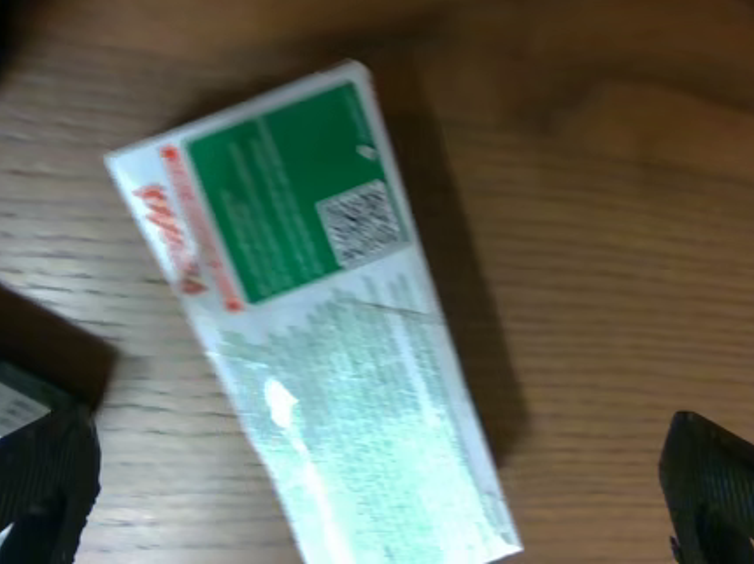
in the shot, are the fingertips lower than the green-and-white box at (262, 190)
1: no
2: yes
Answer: 2
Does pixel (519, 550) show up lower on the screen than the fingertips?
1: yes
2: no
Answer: 1
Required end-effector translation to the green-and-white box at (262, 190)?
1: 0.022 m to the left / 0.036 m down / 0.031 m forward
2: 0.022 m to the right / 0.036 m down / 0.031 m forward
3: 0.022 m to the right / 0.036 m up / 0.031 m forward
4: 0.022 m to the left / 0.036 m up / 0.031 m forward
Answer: 4
